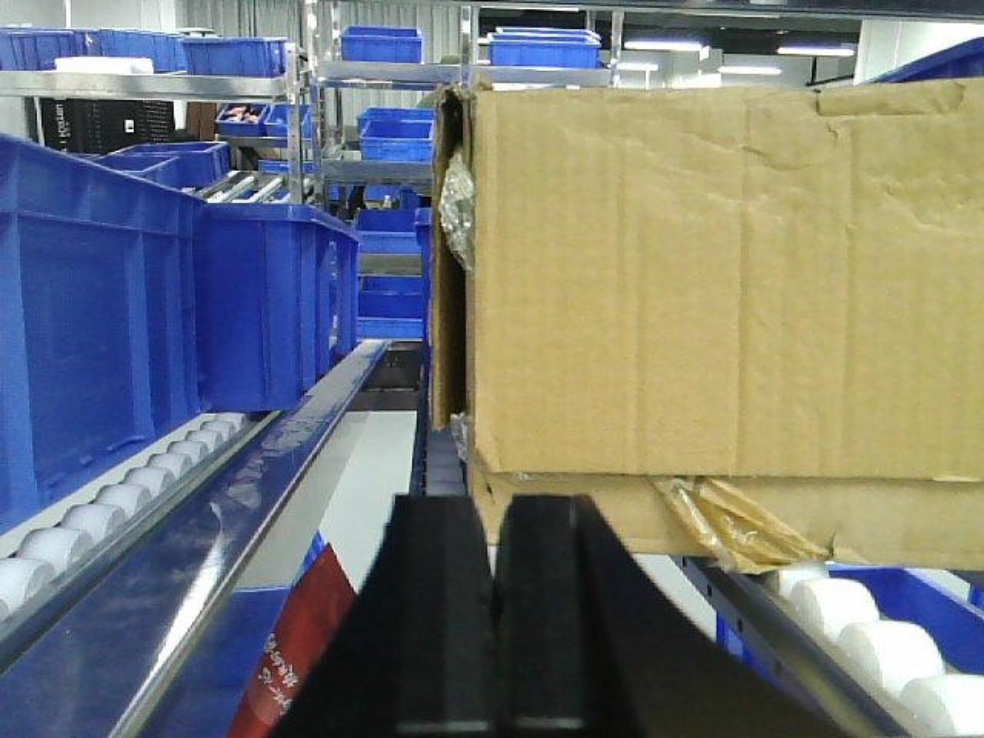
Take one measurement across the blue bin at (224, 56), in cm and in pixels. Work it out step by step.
Physical span ≈ 29.1 cm
Edge pixels: (186, 56), (285, 56)
Span in pixels = 285 − 186 = 99 px
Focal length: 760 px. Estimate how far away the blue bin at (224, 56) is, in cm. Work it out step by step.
Distance = focal length × physical span ÷ span in pixels = 760 × 29.1 ÷ 99 = 223.4 cm
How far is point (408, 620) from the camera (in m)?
0.08
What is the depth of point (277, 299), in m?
0.59
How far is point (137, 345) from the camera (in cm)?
44.0
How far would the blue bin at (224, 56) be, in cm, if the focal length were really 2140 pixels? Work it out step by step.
Distance = focal length × physical span ÷ span in pixels = 2140 × 29.1 ÷ 99 = 629.0 cm
